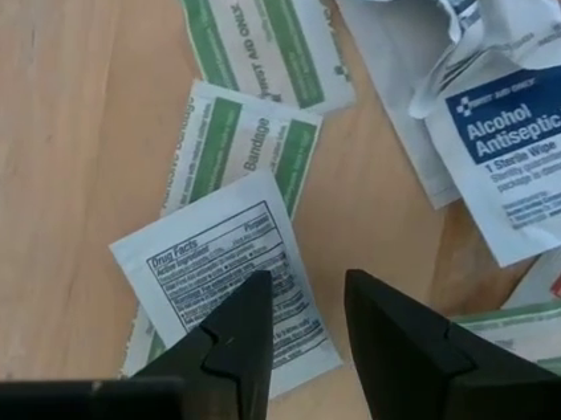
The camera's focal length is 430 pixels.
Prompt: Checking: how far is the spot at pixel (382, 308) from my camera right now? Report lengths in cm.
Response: Close to 8.3 centimetres.

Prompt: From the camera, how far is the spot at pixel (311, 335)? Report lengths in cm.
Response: The spot at pixel (311, 335) sits about 11.3 centimetres away.

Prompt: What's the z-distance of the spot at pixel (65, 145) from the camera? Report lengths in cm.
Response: I'd estimate 11.1 centimetres.

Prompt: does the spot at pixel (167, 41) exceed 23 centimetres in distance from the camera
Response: no

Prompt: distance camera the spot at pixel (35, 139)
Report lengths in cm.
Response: The spot at pixel (35, 139) sits about 11.1 centimetres away.

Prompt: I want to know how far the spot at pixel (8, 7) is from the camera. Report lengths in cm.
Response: 10.8 centimetres.

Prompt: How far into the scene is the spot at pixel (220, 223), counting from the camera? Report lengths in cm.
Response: Maybe 10.9 centimetres.

